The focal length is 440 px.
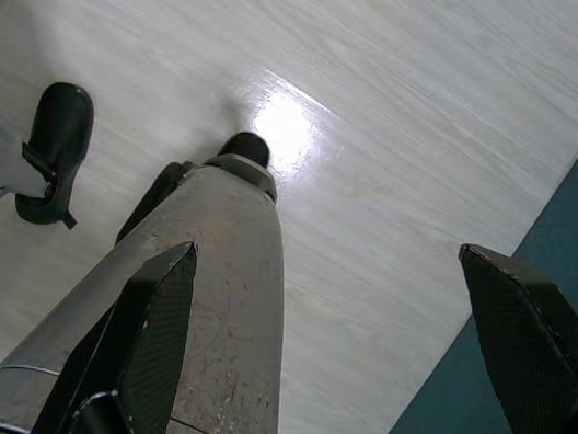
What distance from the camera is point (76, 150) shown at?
53.6 centimetres

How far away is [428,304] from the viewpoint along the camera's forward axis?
64.5cm

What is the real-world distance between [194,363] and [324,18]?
1.826 ft

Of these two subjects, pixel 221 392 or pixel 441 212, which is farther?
pixel 441 212

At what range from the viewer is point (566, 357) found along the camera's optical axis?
7.1 cm

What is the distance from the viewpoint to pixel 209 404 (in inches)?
4.29

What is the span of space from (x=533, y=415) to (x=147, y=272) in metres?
0.08

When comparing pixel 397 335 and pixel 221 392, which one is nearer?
pixel 221 392

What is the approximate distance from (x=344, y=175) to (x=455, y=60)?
220 mm

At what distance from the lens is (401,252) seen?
632 millimetres

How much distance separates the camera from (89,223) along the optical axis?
0.59 metres

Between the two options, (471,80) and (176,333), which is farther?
(471,80)

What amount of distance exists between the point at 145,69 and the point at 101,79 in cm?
5.7

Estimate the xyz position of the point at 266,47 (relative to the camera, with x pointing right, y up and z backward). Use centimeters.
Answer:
(-2.9, 22.3, -57.5)

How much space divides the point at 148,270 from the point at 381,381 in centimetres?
63.5

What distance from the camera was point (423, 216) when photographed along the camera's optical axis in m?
0.63

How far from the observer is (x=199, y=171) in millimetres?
285

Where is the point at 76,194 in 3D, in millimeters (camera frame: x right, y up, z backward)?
(-280, 30, -583)

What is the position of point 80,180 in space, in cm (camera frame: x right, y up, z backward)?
(-27.3, 4.9, -58.1)

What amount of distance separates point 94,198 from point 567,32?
27.10 inches

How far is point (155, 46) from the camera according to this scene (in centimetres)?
56.3
